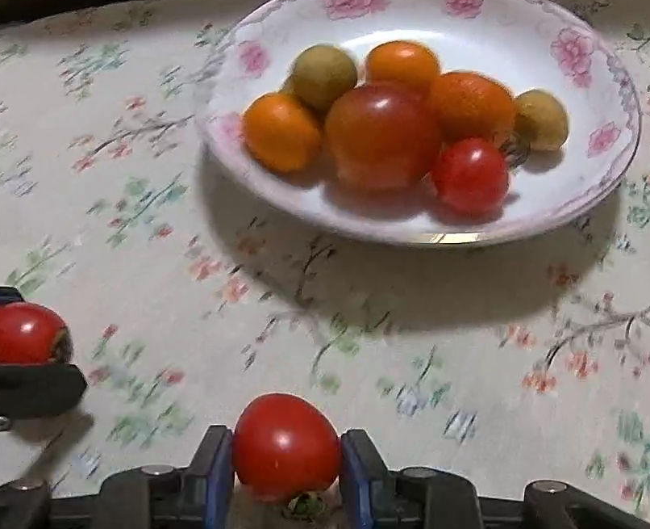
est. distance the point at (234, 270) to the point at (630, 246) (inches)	6.1
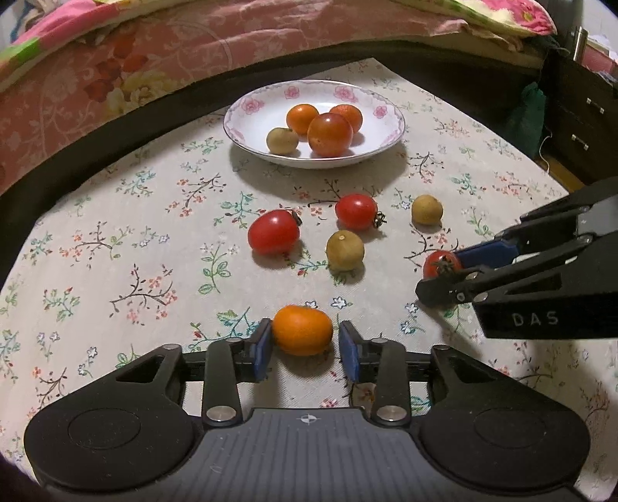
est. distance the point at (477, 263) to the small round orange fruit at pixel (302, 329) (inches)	4.8
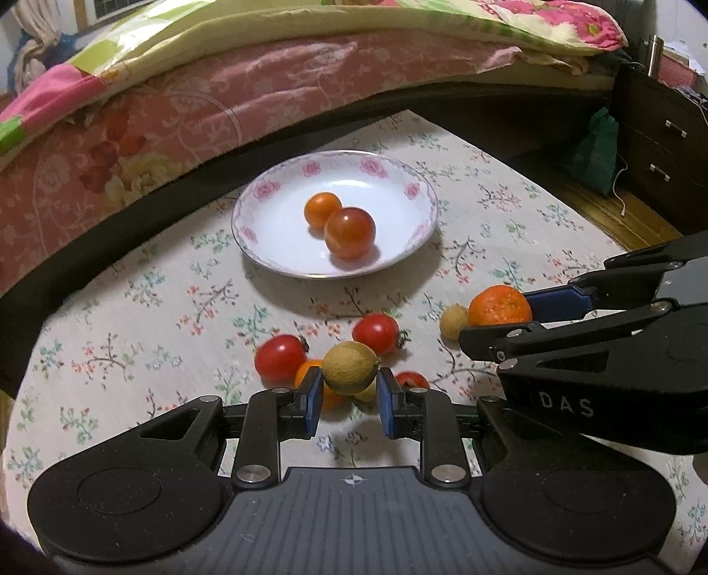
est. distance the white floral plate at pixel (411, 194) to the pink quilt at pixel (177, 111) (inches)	9.9
